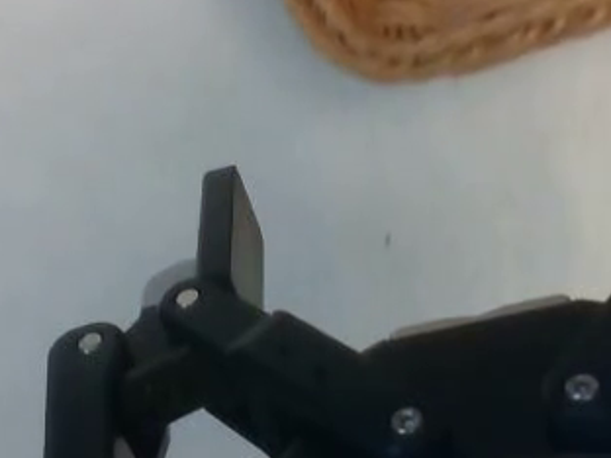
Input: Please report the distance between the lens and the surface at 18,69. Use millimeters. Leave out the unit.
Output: 433
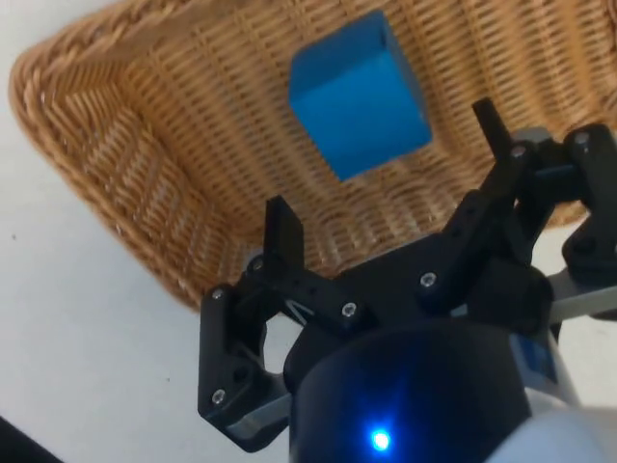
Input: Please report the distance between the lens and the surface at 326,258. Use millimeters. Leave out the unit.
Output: 346
